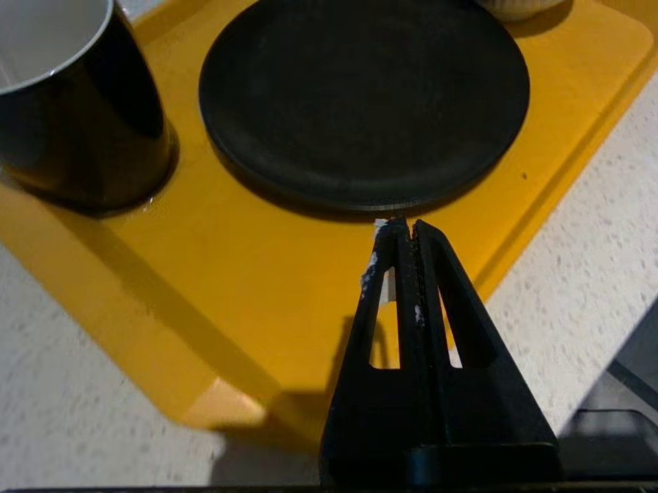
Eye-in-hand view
How far does point (x=486, y=118) lie from the point of view of this shot (centimeters)? A rough figure will do.
about 26cm
Distance from camera: which is greater, point (x=177, y=66) or point (x=446, y=110)?
point (x=177, y=66)
Estimate the real-world distance between point (x=286, y=57) and point (x=623, y=69). Measure in centimeters. A rough figure will do.
about 23cm
How far is point (x=486, y=118) away from point (x=177, y=66) (centimeters)? A rough figure will do.
about 21cm
Please give distance of point (x=446, y=110) from point (x=329, y=134). Measure in centimeters. A rough figure will do.
about 7cm
I want to know how far point (x=623, y=69) is from the camera. Measure in centimeters. A rough figure will do.
about 29cm
At what distance from the camera does point (x=286, y=57) appear (centimeters)? A rough figure will do.
about 30cm
What's the depth of point (x=587, y=135) in this frame (centimeters)? A rough figure will do.
about 27cm
